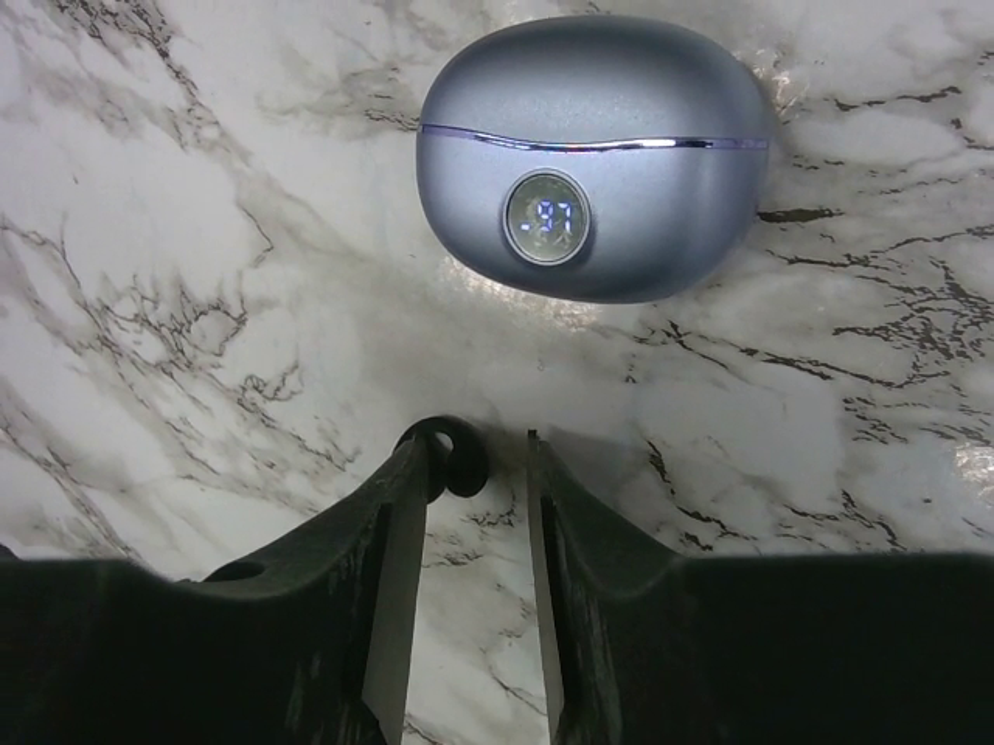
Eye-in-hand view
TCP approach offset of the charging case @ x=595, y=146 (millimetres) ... 8
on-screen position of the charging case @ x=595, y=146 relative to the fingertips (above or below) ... above
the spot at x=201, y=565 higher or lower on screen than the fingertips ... lower
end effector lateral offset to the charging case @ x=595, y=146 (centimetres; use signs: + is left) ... -2.1
